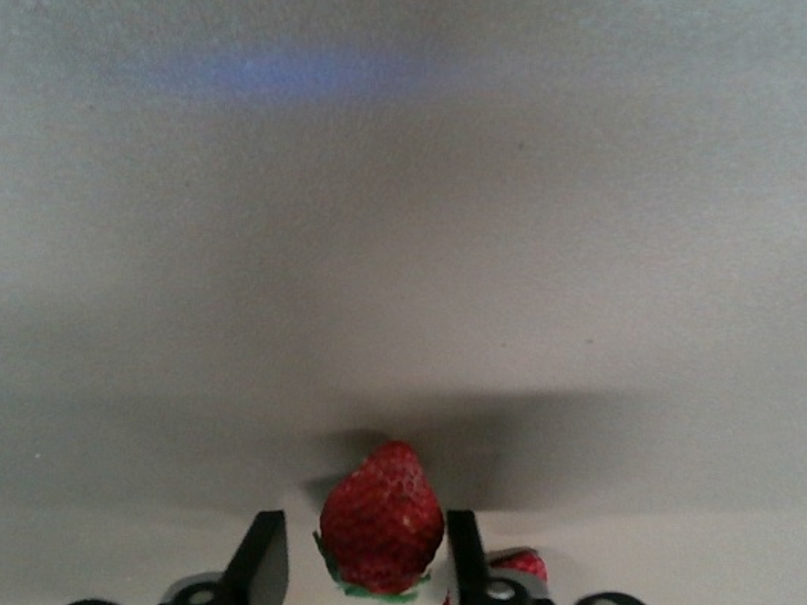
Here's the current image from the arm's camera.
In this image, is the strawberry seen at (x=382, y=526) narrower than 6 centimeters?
yes
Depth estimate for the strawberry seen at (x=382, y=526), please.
about 14 centimeters
